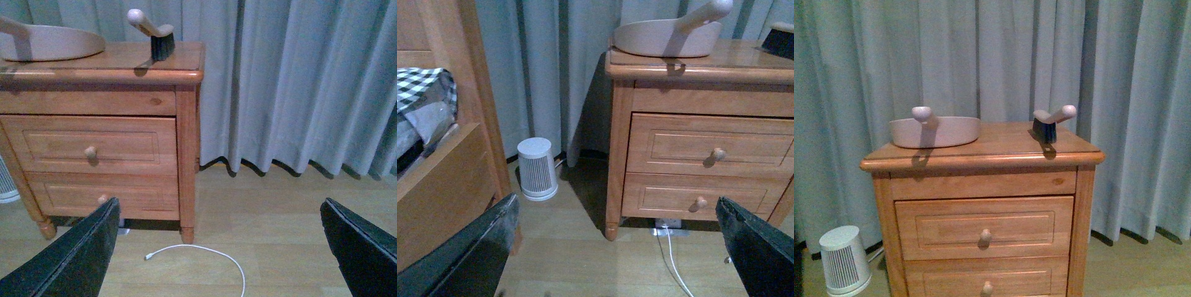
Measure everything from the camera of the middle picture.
(1) need to line up on the dustpan at 658,38, how much each way
Solution: 10.7 centimeters to the right, then 2.4 centimeters up
(2) After a 20 centimeters push forward along its pointing axis, is the end effector still shy of the dustpan at 658,38? Answer yes or no.
Solution: yes
